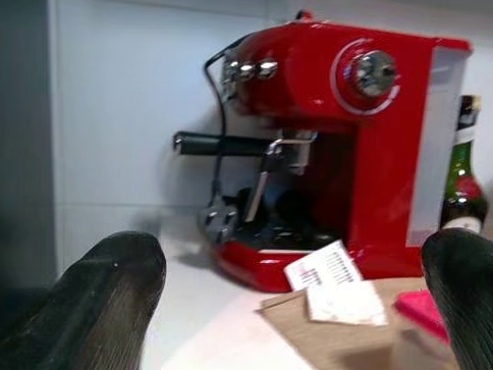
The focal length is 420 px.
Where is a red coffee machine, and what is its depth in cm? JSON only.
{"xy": [359, 104], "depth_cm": 41.4}
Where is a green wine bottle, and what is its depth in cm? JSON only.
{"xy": [466, 206], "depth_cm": 58.0}
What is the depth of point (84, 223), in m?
0.602
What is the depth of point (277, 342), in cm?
32.5
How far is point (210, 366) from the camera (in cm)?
28.8
